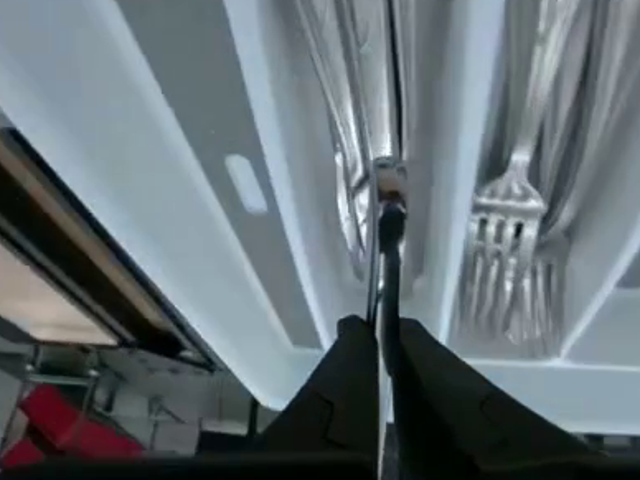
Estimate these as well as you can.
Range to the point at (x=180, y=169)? 210 millimetres.
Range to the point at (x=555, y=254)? 224 millimetres.
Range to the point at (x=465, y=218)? 186 millimetres.
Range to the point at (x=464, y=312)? 275 millimetres.
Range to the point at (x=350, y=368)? 81 millimetres.
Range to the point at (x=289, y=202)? 189 millimetres.
